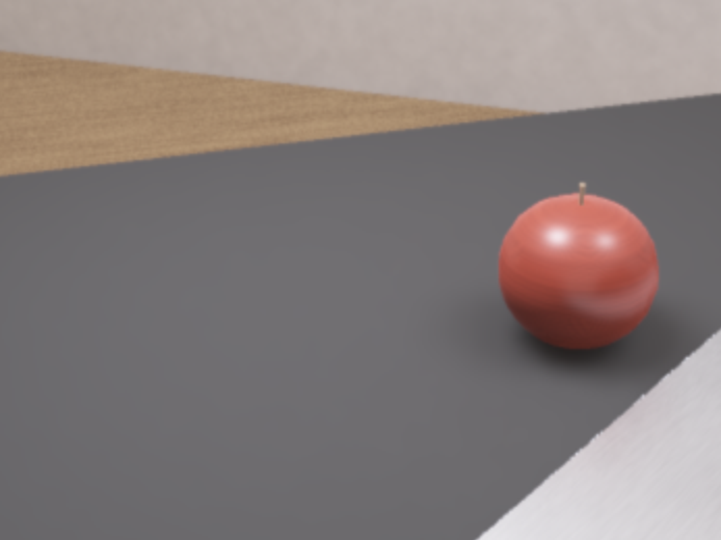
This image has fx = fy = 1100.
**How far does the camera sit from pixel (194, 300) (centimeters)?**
59

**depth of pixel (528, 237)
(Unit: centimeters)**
51

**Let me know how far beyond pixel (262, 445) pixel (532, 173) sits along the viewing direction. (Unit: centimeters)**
25

